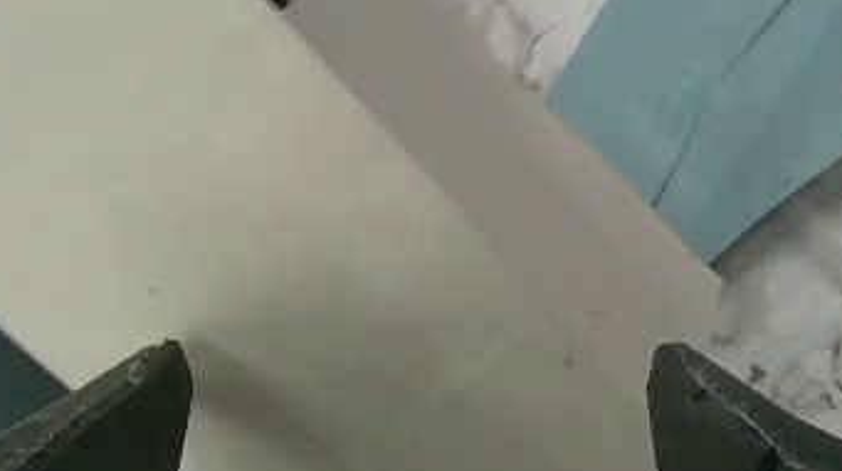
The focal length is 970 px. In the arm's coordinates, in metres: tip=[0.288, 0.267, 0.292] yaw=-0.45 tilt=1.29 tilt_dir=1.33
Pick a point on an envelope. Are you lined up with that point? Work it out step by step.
Envelope: pixel (722, 77)
Where the gripper would land, going straight down: (453, 376)
Offset right in the image ≈ -0.038 m (measured parallel to the ground, though from here the point appears right of the landing spot)
Offset up in the image ≈ 0.188 m
Image right, in the arm's axes = (cos(yaw), sin(yaw)) = (cos(-0.45), sin(-0.45)) = (0.900, -0.435)
Image up, in the arm's axes = (-sin(yaw), cos(yaw)) = (0.435, 0.900)
Move = offset right × image right + offset up × image up = -0.038 × (0.900, -0.435) + 0.188 × (0.435, 0.900) = (0.048, 0.186) m
Goal = tip + move = (0.288, 0.267) + (0.048, 0.186) = (0.336, 0.453) m
Distance to move = √(0.048² + 0.186²) = 0.192 m
Lined up (within 0.02 m)? 0.192 ≥ 0.02, so no
